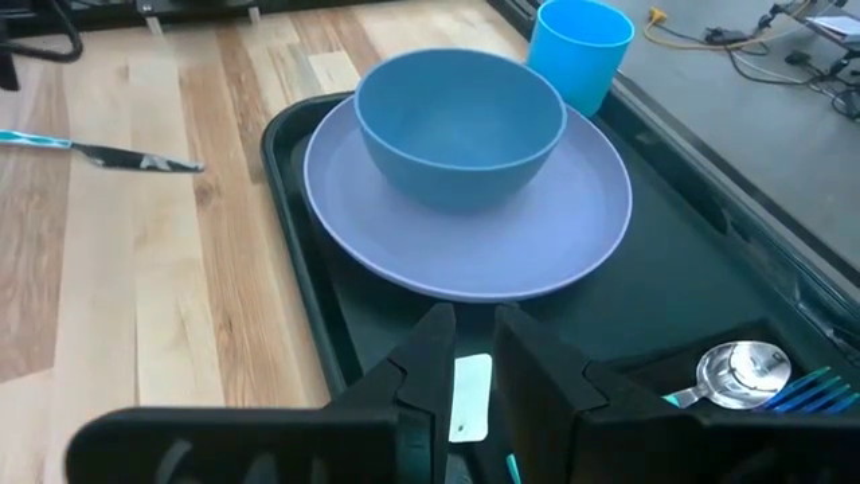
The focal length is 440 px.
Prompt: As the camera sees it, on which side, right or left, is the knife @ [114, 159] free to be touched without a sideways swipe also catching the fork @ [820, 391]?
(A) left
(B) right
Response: A

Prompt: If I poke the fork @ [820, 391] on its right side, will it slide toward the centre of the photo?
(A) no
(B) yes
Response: B

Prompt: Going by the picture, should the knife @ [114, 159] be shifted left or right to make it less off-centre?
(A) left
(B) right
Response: B

